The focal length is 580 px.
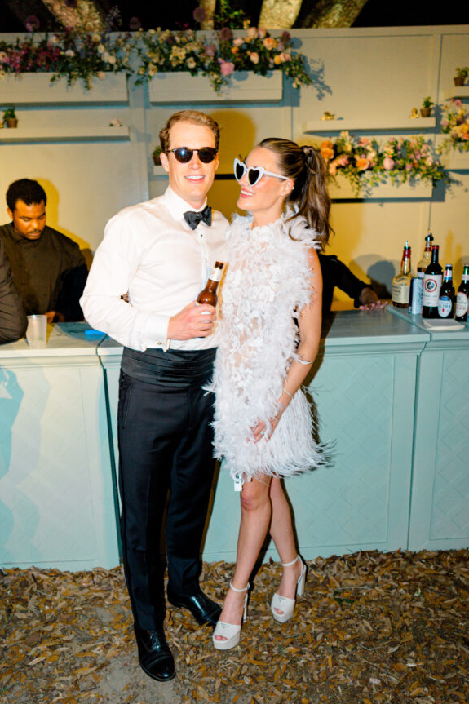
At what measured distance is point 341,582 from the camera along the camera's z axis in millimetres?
2286

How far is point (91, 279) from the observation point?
5.59ft

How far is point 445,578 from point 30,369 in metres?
1.81

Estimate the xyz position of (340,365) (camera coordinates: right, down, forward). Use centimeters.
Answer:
(41, 5, 224)

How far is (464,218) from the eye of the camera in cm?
461

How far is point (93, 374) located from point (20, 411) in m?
0.32

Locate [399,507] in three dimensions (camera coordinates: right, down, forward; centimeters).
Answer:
(68, 64, 240)

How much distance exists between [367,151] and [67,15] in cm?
230

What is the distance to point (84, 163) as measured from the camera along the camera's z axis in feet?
14.0

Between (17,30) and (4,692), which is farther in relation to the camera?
(17,30)

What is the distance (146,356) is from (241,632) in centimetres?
105

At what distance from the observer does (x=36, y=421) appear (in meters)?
2.20

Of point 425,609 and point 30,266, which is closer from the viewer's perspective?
point 425,609

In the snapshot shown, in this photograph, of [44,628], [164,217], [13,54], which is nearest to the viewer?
[164,217]

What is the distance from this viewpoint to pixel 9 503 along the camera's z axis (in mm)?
2246

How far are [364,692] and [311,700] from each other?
166mm

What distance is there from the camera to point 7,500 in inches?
88.4

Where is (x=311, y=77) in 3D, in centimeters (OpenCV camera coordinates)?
(56, -199, 429)

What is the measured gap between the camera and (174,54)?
3.90m

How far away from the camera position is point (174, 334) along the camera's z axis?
65.5 inches

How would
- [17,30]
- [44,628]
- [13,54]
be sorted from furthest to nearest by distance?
1. [17,30]
2. [13,54]
3. [44,628]

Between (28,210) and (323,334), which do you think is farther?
(28,210)

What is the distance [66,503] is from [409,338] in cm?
148
